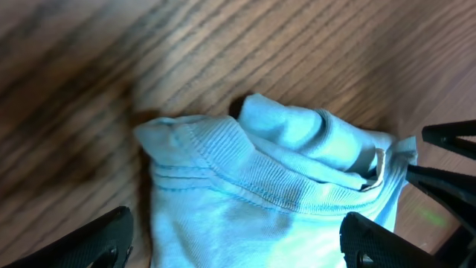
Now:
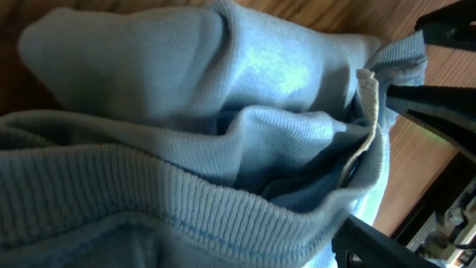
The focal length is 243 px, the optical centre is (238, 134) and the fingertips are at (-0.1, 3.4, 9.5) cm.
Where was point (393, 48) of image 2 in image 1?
[401, 143]
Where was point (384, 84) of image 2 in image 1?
[405, 164]
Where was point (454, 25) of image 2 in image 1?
[444, 135]
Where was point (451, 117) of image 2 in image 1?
[447, 188]
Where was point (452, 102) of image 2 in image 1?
[448, 179]
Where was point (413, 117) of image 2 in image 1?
[421, 187]
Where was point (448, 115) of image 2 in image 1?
[446, 187]
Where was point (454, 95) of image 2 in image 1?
[449, 176]
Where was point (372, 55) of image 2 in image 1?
[390, 145]
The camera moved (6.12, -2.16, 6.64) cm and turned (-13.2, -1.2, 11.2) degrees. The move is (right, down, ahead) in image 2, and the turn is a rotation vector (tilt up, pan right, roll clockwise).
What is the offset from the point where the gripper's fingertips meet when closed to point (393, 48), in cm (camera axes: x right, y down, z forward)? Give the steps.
Same point in image 1: (401, 143)
Lens distortion: too large to triangulate
Depth ≈ 11.4 cm
Right of the camera = (x − centre x) × depth ÷ focal length = (393 − 238) × 11.4 ÷ 243 = 7.3 cm
Down from the camera = (y − centre y) × depth ÷ focal length = (48 − 134) × 11.4 ÷ 243 = -4.0 cm
Offset = (right, down, depth) − fingertips = (7.3, -4.0, 11.4) − (-0.1, 3.4, 9.5) = (7.4, -7.4, 1.9) cm
Between the fingers? no
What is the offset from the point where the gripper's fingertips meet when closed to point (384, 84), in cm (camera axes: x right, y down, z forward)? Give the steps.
Same point in image 1: (405, 164)
Lens distortion: small, but the point shifts too little to triangulate reliably
Depth ≈ 11.4 cm
Right of the camera ≈ 7.0 cm
Down from the camera ≈ -2.4 cm
Offset = (right, down, depth) − fingertips = (7.0, -2.4, 11.4) − (-0.1, 3.4, 9.5) = (7.1, -5.8, 1.9) cm
Between the fingers? no
